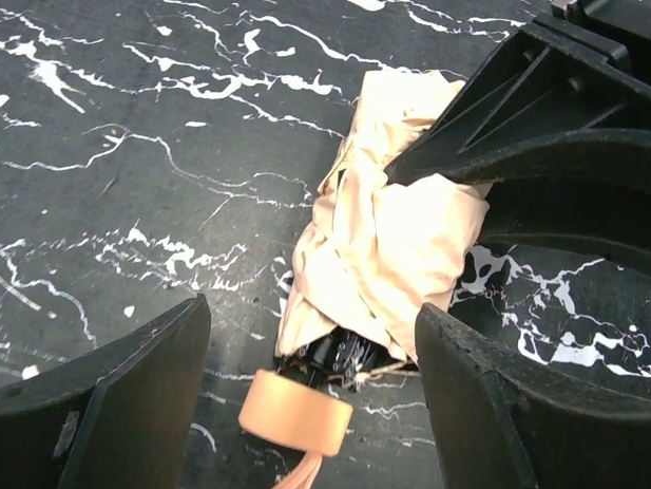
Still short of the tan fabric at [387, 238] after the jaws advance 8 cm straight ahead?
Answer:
no
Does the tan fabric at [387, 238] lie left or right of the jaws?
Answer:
right
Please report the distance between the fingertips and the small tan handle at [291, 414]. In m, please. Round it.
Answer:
0.05 m
